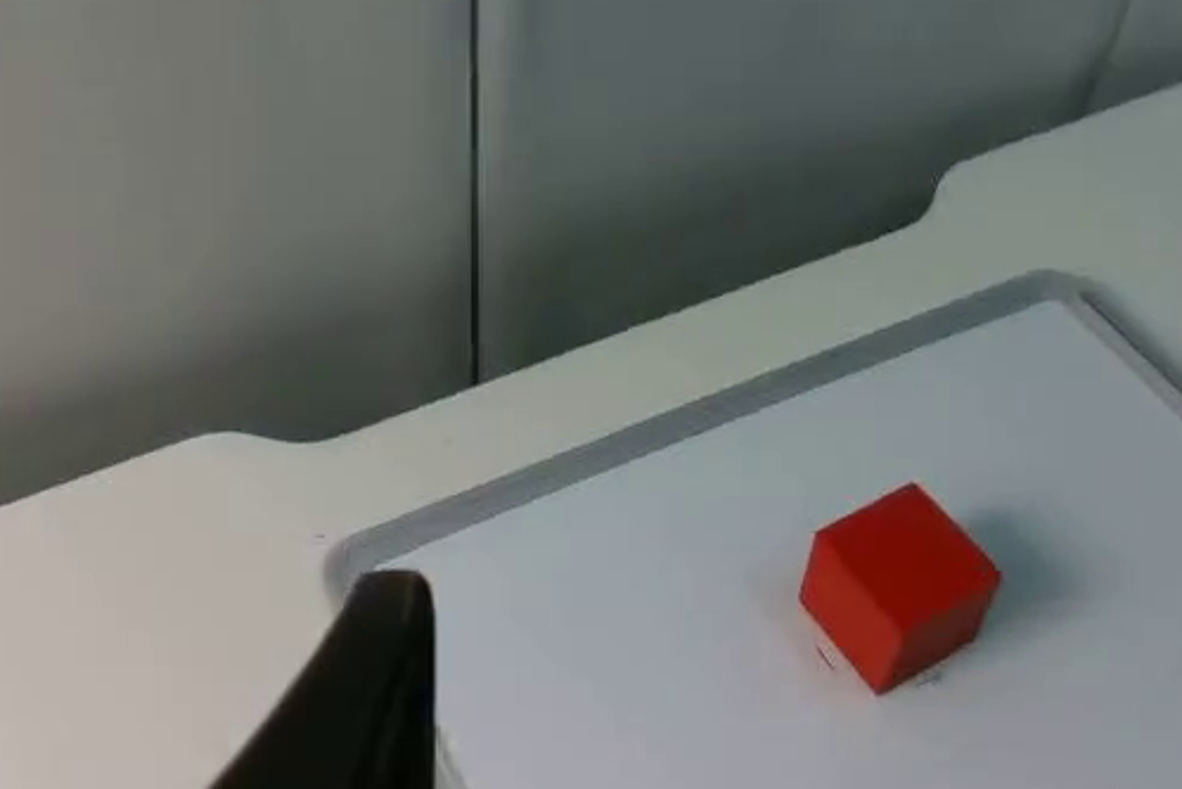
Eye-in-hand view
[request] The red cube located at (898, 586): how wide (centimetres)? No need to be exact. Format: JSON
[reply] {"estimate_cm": 7}
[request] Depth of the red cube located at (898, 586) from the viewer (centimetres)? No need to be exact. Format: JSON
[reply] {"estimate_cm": 54}
